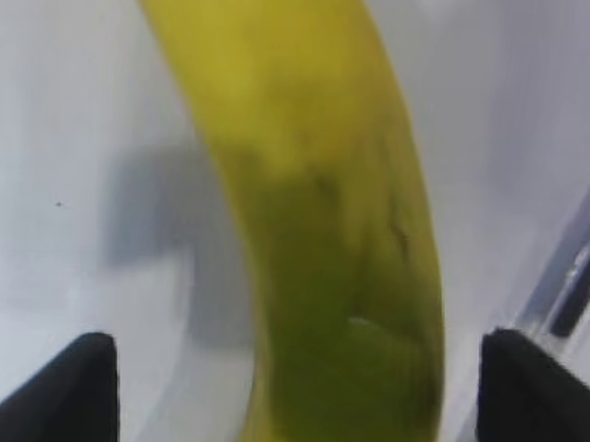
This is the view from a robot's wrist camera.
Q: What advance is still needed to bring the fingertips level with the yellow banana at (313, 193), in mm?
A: 7 mm
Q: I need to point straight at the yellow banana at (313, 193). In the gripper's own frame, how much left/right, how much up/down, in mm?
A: right by 2 mm / up by 31 mm
